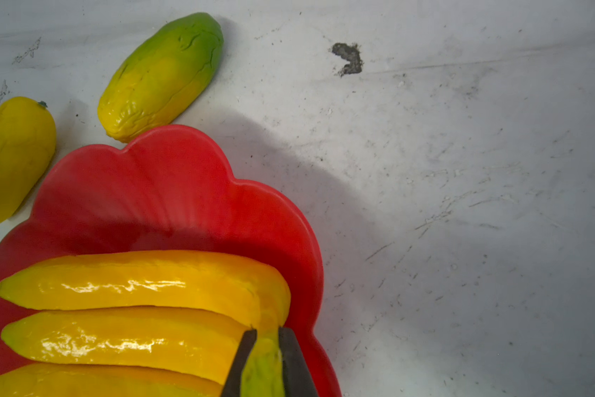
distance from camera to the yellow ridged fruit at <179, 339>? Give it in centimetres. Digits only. 13.2
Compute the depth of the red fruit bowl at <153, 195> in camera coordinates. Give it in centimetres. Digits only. 18.6
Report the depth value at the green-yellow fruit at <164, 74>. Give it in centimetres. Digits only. 17.7
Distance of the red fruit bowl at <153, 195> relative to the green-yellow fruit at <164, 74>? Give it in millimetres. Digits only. 85
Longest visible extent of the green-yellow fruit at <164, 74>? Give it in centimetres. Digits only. 12.0
